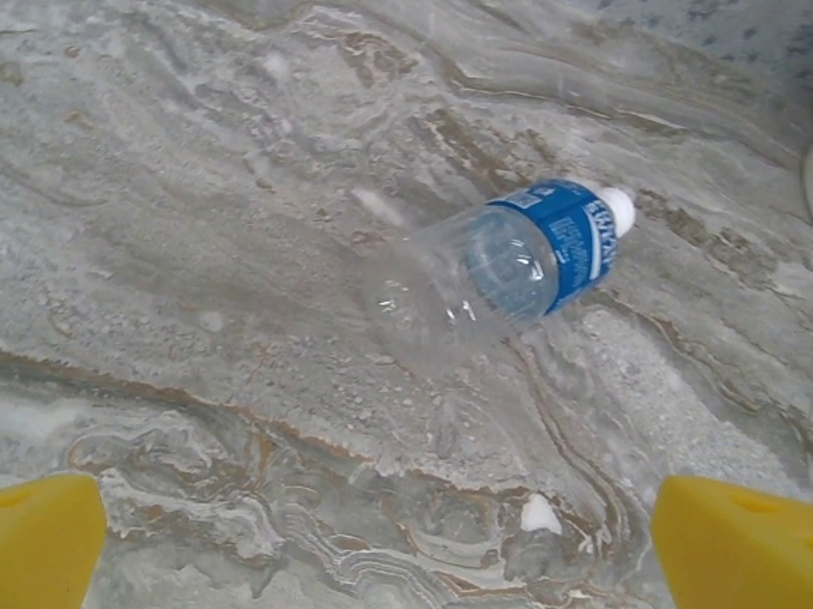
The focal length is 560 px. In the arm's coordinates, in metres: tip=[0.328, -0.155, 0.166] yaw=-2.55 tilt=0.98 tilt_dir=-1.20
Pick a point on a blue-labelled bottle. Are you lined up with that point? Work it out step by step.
Blue-labelled bottle: pixel (531, 250)
Where the gripper would land, going straight down: (257, 558)
Gap right in the image: about 0.104 m
Gap up in the image: about 0.128 m
Image right, in the arm's axes = (cos(yaw), sin(yaw)) = (cos(-2.55), sin(-2.55)) = (-0.830, -0.558)
Image up, in the arm's axes = (-sin(yaw), cos(yaw)) = (0.558, -0.830)
Move = gap right * image right + gap up * image up = 0.104 * (-0.830, -0.558) + 0.128 * (0.558, -0.830) = (-0.015, -0.164) m
Target = tip + move = (0.328, -0.155) + (-0.015, -0.164) = (0.313, -0.319) m
Distance to move = sqrt((-0.015)^2 + (-0.164)^2) = 0.165 m
Lined up (within 0.02 m)? 0.165 >= 0.02, so no
